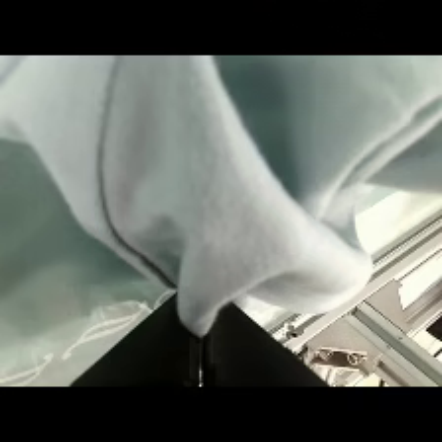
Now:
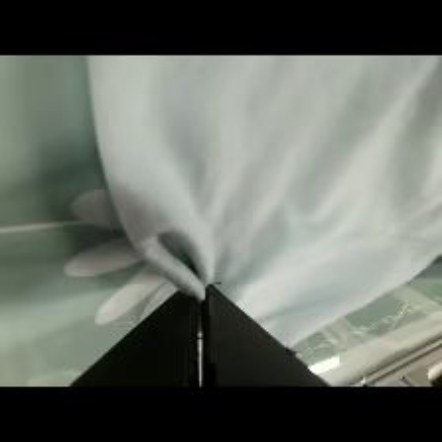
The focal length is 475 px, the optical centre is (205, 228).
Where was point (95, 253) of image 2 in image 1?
out of view
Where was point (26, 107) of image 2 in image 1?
out of view
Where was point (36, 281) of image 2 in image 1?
out of view
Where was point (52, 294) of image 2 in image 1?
out of view
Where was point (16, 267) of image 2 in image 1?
out of view
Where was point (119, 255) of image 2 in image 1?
out of view
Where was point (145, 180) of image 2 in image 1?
out of view
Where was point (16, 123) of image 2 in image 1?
out of view
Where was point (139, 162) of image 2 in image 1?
out of view
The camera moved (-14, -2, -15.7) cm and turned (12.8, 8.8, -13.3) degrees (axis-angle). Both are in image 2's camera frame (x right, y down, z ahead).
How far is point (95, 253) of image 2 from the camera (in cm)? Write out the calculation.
Same point in image 1: out of view, so can't triangulate
Estimated depth ≈ 14.1 cm
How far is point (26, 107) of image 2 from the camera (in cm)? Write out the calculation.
Same point in image 1: out of view, so can't triangulate
Estimated depth ≈ 10.5 cm
